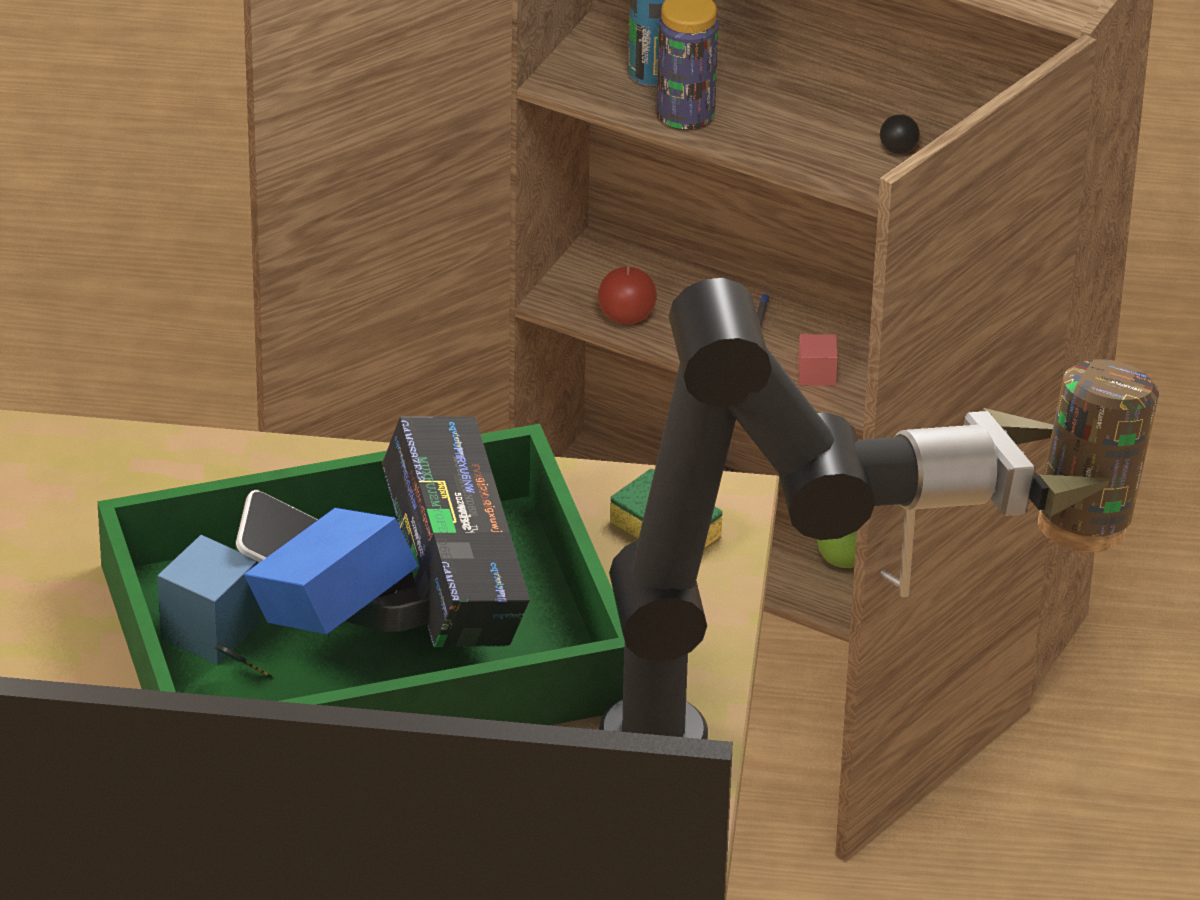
Give the depth of the box located at (x=331, y=570) relative to the camera. Tell me briefly.

About 14.0 ft from the camera.

Tell me which of point (x=1173, y=27) and the block located at (x=207, y=599) sits nearer to the lens. Tell me briefly.

It looks like the block located at (x=207, y=599) is nearer.

What's the distance from my viewpoint to the jar located at (x=1100, y=448)? Tell me briefly.

Approximately 13.5 ft.

What distance is point (x=555, y=690) from the camera at? Tell me briefly.

14.1 ft or so.

Could you work out the distance between the block located at (x=207, y=599) and the box located at (x=331, y=570)? Tell me briefly.

Roughly 0.4 ft.

